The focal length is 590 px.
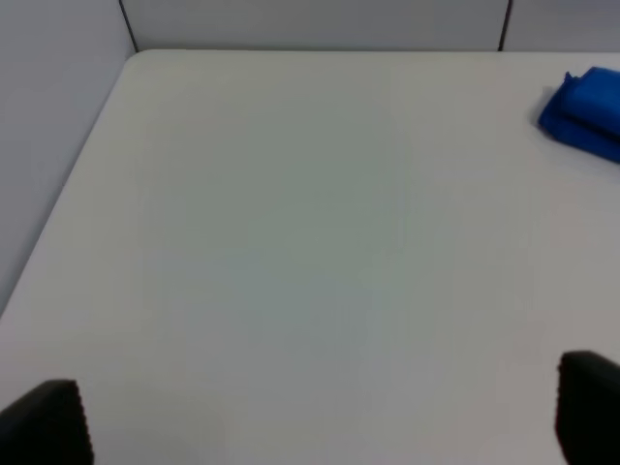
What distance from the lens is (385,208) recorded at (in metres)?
0.42

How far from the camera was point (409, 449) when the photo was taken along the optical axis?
12.09 inches

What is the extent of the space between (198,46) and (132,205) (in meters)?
0.21

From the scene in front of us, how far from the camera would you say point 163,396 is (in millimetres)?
335

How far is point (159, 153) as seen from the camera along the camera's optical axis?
47.0 centimetres

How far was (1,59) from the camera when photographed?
0.38 metres

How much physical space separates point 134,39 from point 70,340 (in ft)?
1.08

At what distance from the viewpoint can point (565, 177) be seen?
1.430 feet

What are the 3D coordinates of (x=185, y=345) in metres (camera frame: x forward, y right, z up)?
(0.356, -0.079, -0.066)

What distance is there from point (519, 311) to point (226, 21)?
0.37 meters

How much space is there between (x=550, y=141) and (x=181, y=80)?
31.9 cm

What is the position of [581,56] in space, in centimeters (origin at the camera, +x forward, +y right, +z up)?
(54.5, 24.5, 16.4)

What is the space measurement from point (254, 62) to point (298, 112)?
8.4 centimetres

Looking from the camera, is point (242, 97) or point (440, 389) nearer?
point (440, 389)

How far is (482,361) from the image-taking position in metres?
0.34

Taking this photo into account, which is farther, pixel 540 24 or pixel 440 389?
pixel 540 24

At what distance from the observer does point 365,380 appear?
0.34 m

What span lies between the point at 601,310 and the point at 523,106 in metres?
0.20

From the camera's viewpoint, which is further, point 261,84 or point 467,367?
point 261,84

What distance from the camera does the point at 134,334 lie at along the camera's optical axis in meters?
0.36

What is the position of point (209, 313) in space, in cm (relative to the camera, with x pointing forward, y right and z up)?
(37.1, -6.7, -4.9)
